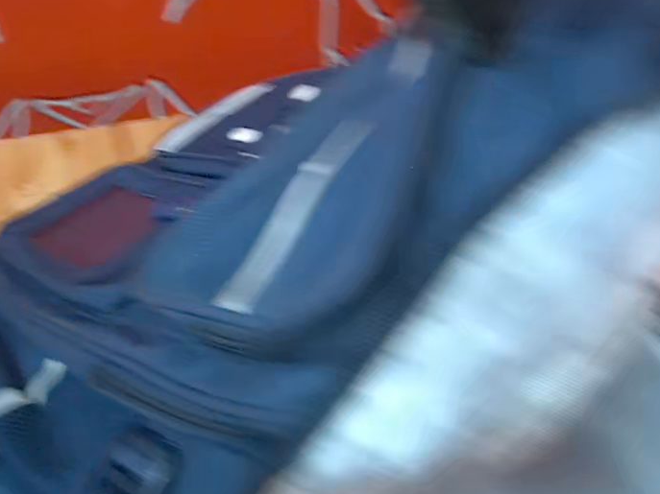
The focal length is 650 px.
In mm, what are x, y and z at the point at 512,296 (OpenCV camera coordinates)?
(46, 11, 189)

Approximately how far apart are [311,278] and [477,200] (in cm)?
5.1

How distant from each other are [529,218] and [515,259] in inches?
0.45

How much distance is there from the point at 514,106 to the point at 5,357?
26.6cm

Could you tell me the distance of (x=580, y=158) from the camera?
195 mm

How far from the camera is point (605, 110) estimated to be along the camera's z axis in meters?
0.196

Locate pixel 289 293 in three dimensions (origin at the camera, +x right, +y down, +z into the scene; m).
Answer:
(-0.013, 0.012, 0.190)

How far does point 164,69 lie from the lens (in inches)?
24.34

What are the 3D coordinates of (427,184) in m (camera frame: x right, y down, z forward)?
(0.026, -0.018, 0.198)

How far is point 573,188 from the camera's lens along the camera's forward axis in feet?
0.635

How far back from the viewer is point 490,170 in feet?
0.646

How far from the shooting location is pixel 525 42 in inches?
8.55

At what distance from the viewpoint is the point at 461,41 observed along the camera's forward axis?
213mm

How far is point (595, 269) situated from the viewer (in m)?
0.192

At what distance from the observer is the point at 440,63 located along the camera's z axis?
0.216 meters
